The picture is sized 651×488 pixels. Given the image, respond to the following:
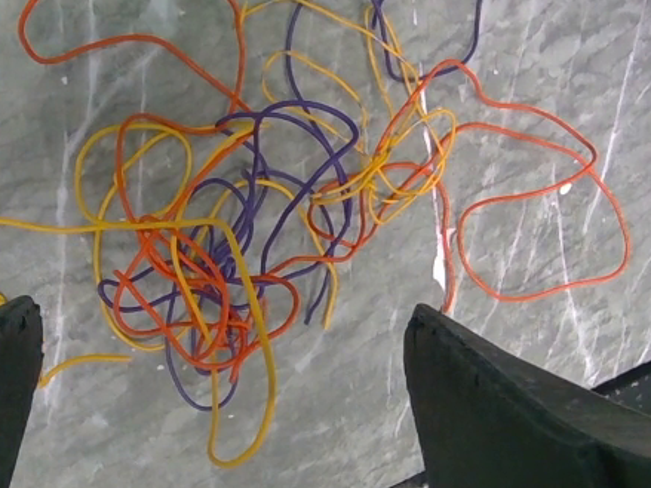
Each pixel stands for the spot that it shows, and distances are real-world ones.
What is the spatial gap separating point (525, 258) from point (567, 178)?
48 mm

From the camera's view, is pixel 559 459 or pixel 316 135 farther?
pixel 316 135

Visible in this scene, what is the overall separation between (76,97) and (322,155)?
108mm

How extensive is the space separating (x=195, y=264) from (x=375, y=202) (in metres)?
0.10

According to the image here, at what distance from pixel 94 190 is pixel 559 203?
247mm

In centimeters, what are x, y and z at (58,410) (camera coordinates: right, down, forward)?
(-11.1, 6.9, 25.5)

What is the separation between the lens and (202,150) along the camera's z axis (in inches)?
10.17

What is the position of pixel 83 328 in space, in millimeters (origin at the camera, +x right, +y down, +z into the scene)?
(-99, 35, 252)

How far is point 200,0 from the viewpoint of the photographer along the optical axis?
243 millimetres

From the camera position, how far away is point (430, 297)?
335 millimetres

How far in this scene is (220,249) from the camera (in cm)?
26.2

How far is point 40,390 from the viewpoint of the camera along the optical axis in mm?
250

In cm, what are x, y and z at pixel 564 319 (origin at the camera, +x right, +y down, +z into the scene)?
(13.6, 4.3, 38.7)

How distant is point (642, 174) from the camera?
38.8 cm

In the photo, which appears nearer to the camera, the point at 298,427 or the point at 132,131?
the point at 132,131

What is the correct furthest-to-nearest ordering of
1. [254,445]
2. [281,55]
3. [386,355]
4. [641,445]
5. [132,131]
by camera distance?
[386,355]
[254,445]
[281,55]
[132,131]
[641,445]

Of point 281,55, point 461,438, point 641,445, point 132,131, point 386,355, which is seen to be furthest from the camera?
point 386,355

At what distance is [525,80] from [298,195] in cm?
13.4

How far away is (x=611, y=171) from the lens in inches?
14.78

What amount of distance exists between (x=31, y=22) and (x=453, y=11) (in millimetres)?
185

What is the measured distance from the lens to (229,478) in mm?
304

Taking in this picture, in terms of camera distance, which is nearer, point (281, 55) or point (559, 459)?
point (559, 459)

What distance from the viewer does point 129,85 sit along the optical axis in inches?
9.37
